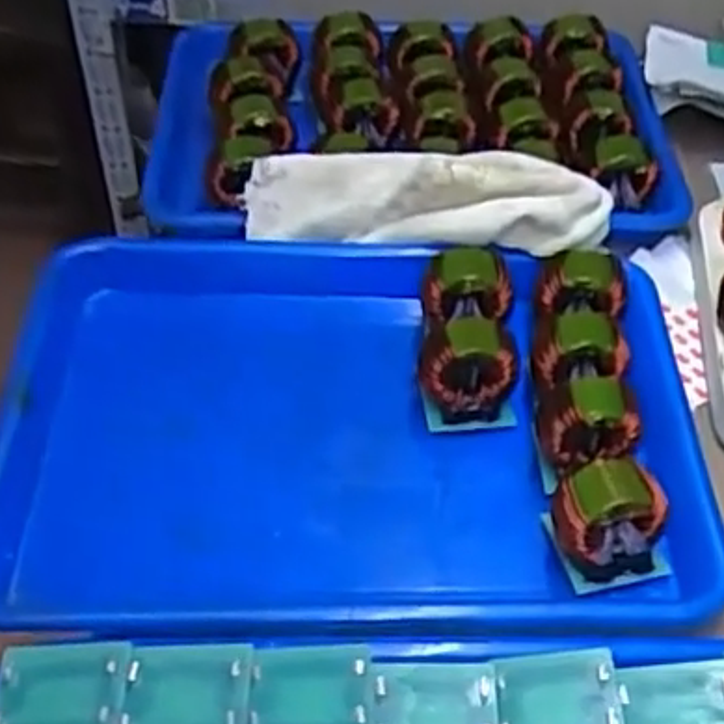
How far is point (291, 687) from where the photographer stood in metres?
0.382

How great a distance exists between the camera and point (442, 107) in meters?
0.704

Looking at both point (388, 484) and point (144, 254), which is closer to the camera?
point (388, 484)

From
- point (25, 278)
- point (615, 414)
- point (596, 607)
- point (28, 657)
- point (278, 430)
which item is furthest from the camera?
point (25, 278)

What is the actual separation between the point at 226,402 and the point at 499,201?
187 mm

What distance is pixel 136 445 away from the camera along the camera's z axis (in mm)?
539

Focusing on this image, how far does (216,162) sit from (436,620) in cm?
34.0

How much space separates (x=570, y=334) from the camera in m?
0.537

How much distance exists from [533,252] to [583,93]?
16.7 cm

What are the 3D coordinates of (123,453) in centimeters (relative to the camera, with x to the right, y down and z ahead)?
(-11.9, 4.6, 53.4)

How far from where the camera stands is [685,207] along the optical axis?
658mm

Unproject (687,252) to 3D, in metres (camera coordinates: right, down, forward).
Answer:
(0.203, -0.068, 0.660)

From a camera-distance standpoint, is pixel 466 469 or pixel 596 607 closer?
pixel 596 607

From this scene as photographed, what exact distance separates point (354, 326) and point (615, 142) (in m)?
0.203

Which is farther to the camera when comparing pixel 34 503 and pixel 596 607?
pixel 34 503

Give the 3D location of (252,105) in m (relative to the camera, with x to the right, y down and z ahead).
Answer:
(-0.070, -0.164, 0.701)

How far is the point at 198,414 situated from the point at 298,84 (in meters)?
0.335

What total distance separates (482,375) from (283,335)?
0.127 meters

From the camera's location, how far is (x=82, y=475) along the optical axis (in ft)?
1.705

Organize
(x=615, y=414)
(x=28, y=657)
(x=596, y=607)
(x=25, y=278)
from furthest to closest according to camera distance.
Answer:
(x=25, y=278) → (x=615, y=414) → (x=596, y=607) → (x=28, y=657)

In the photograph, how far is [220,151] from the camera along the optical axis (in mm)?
658

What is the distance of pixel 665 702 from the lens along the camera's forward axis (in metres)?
0.378

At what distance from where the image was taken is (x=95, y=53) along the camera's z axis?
5.539 feet
